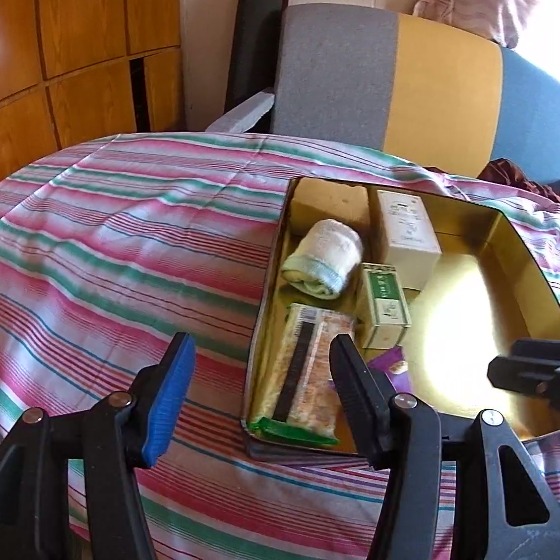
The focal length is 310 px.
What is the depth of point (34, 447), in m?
0.051
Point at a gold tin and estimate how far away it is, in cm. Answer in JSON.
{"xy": [514, 263], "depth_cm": 26.4}
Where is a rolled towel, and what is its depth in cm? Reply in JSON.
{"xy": [324, 257], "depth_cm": 24.7}
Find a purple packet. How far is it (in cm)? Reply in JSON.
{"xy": [389, 361], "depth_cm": 17.7}
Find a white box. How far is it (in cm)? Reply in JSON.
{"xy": [406, 233], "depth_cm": 25.7}
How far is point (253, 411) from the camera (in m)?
0.172
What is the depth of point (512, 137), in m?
0.714
